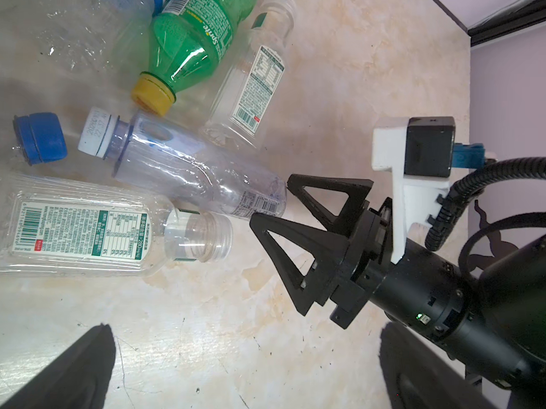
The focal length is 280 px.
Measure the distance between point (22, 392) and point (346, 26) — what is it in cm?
47.6

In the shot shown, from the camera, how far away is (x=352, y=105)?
418 mm

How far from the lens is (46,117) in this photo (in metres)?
0.17

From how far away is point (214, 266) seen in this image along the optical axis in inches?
11.36

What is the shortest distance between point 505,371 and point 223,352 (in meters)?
0.22

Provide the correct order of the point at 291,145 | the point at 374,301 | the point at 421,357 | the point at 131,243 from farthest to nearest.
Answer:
the point at 291,145 > the point at 374,301 > the point at 131,243 > the point at 421,357

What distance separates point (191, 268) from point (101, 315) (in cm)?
8.2

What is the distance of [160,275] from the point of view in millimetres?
255

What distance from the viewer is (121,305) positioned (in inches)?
9.27

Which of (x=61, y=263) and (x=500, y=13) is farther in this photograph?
(x=500, y=13)

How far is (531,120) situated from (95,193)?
0.83 meters

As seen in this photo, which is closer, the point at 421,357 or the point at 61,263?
the point at 421,357

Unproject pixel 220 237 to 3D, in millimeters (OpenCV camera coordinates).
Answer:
(-45, 25, 239)

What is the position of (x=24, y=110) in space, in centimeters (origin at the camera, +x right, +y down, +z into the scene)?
(-18.2, -6.4, 18.5)

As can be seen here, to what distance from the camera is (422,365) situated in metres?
0.08

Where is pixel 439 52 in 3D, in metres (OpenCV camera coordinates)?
(0.331, -0.288, 0.585)

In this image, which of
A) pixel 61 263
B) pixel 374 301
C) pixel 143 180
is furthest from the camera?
pixel 374 301

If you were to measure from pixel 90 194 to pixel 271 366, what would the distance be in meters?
0.27

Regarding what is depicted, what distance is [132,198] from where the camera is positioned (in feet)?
0.61

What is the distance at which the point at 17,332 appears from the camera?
0.19m

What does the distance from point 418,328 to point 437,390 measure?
16.7 cm

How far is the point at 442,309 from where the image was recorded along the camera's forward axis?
0.21 metres
